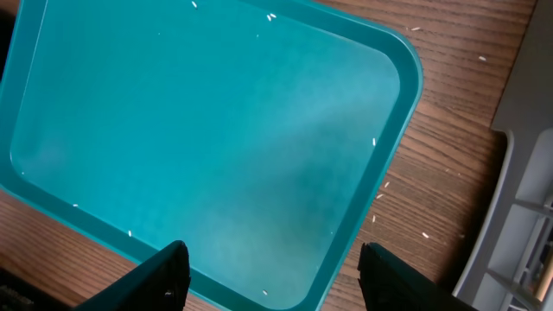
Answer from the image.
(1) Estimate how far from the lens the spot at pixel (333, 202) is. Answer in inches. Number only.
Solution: 10.4
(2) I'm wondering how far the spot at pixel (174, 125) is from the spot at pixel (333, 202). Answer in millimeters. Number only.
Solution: 177
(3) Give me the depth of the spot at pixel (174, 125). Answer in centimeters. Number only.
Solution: 28.9
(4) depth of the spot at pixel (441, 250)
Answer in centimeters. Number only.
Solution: 25.1
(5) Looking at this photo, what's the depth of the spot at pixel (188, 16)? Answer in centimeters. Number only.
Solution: 27.7
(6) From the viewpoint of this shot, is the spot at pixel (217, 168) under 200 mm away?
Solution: No.
